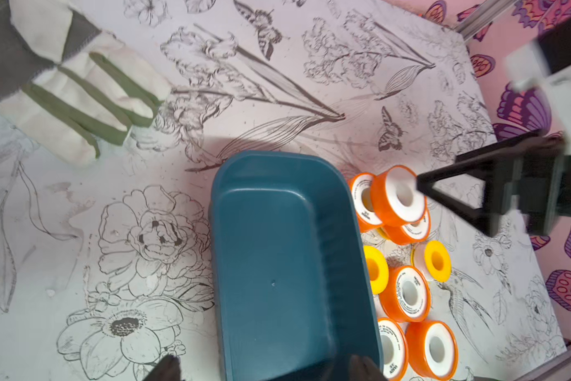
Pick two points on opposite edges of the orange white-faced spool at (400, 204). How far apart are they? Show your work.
True span: about 6.4 cm
Edge pixels: (386, 172), (408, 222)
Span in pixels = sqrt((408 - 386)^2 + (222 - 172)^2) = 55 px
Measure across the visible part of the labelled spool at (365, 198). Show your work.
True span: about 6.7 cm
Edge pixels: (360, 174), (373, 228)
Span in pixels = sqrt((373 - 360)^2 + (228 - 174)^2) = 56 px
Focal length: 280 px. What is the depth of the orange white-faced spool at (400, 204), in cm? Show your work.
Distance from the camera = focal length * true span / span in pixels = 280 * 6.4 / 55 = 32.6 cm
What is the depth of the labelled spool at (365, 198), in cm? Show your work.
Distance from the camera = focal length * true span / span in pixels = 280 * 6.7 / 56 = 33.5 cm
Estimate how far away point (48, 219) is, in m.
0.250
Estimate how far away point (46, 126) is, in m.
0.262
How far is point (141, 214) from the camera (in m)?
0.283
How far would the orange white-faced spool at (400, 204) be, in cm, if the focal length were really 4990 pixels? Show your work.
Distance from the camera = focal length * true span / span in pixels = 4990 * 6.4 / 55 = 580.7 cm
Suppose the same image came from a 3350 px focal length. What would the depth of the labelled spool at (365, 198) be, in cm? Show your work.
Distance from the camera = focal length * true span / span in pixels = 3350 * 6.7 / 56 = 400.8 cm
